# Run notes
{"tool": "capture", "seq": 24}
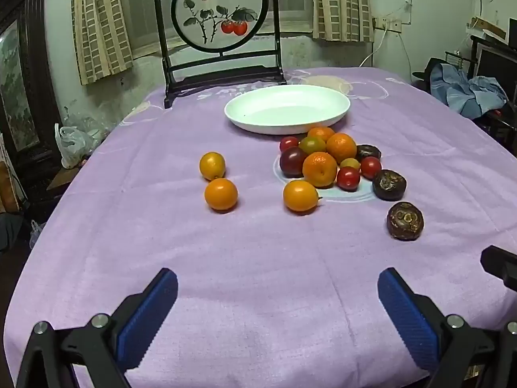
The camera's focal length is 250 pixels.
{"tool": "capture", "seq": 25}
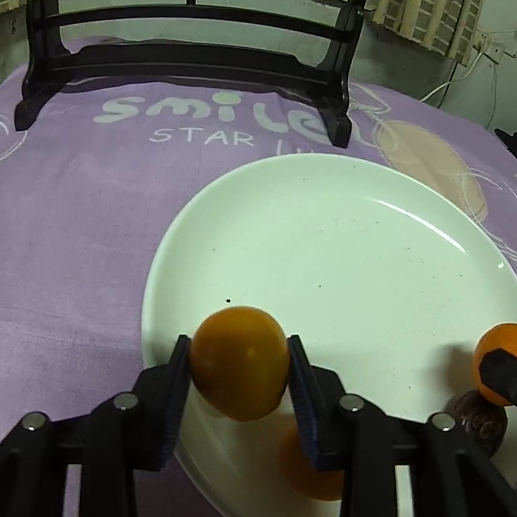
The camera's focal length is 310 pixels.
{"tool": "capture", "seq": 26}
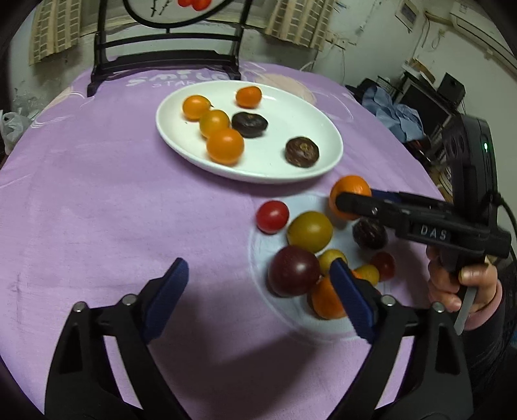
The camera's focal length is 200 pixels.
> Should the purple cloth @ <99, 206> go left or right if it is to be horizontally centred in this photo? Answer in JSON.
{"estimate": "right"}
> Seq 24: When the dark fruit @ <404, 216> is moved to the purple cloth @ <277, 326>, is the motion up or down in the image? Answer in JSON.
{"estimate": "down"}
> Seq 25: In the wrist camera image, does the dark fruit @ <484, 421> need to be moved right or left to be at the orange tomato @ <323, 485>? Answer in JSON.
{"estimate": "left"}
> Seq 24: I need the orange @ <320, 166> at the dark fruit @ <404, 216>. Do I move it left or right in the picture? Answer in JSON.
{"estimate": "right"}
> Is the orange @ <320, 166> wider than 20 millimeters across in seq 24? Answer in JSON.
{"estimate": true}
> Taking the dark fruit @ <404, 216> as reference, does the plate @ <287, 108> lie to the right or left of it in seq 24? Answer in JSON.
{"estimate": "left"}
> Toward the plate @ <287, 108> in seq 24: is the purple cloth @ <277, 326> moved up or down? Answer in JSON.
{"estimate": "up"}
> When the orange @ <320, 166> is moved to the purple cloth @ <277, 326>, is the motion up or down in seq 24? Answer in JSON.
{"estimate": "down"}
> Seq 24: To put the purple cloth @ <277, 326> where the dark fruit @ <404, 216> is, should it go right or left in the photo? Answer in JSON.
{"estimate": "right"}
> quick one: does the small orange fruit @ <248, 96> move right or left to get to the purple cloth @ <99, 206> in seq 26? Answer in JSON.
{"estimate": "left"}
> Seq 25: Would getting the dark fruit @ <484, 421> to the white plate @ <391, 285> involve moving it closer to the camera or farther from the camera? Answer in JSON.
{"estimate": "farther"}
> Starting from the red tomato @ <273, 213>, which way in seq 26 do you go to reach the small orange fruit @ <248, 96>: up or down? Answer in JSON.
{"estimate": "up"}
